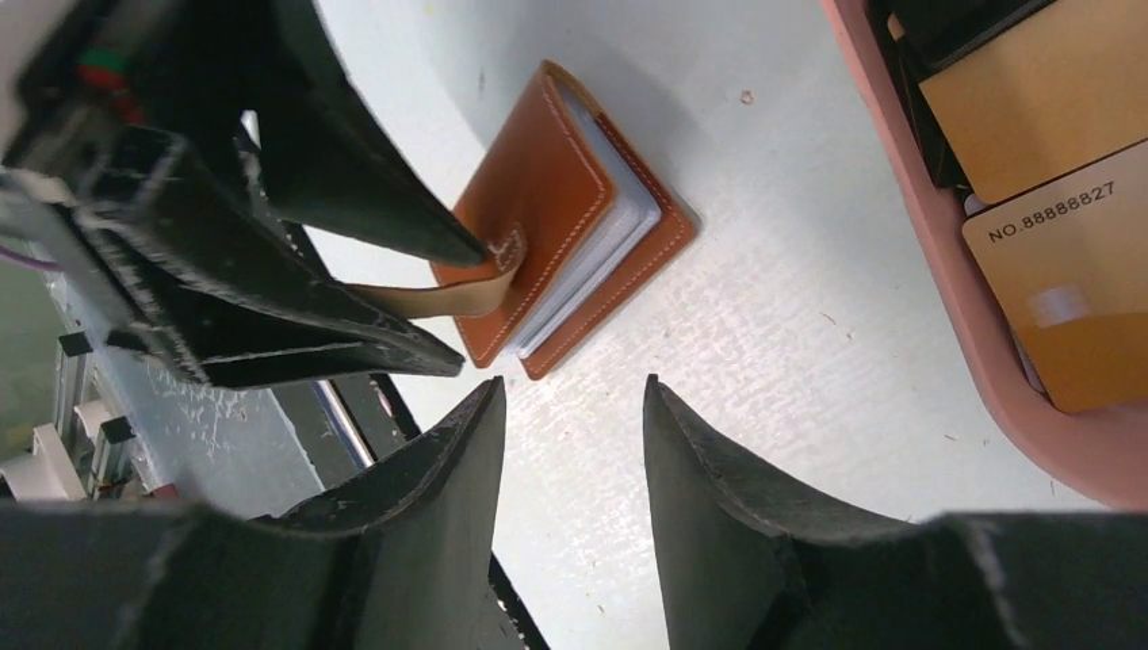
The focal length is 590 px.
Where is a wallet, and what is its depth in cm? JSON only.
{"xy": [567, 206], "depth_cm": 19.1}
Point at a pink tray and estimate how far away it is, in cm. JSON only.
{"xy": [1090, 447], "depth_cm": 13.1}
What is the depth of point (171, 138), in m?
0.113
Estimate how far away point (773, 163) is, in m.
0.183
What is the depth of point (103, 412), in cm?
72.3
